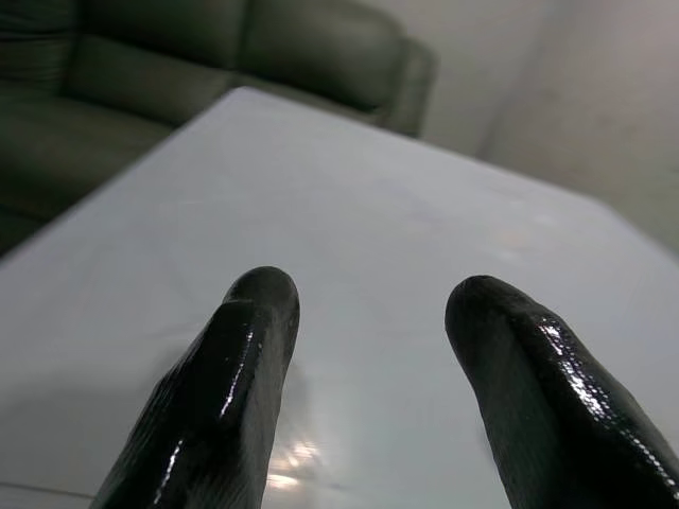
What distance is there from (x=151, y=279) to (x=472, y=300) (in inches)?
8.13

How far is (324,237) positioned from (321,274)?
0.199ft

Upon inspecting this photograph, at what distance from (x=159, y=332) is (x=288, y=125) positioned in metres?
0.539

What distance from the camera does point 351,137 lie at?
767 millimetres

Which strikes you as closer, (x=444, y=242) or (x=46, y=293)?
(x=46, y=293)

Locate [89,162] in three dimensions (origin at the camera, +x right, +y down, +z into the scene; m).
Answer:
(-0.590, -0.218, 0.982)

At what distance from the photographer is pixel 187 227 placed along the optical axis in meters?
0.307

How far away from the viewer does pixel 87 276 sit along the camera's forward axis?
23.1cm

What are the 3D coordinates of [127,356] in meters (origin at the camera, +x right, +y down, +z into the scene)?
(-0.099, 0.045, 0.195)

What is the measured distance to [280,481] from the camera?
0.550 feet

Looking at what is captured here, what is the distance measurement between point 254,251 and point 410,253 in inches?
5.83

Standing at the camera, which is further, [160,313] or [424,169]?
[424,169]

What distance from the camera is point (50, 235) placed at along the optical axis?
25.0 cm

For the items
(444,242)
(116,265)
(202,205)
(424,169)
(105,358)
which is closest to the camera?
(105,358)

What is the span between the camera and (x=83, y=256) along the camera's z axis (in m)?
0.245

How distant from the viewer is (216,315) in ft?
0.246

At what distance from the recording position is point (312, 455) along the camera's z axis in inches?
7.15

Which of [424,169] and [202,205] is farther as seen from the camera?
[424,169]

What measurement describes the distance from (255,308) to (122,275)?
0.198m

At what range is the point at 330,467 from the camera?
0.180 meters

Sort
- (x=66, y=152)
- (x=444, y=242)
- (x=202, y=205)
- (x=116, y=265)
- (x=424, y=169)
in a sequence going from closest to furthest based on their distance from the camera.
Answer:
(x=116, y=265) → (x=202, y=205) → (x=444, y=242) → (x=424, y=169) → (x=66, y=152)

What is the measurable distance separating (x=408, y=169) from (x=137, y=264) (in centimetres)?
52.6

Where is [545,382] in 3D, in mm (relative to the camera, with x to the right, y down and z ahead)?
(30, 19, 65)
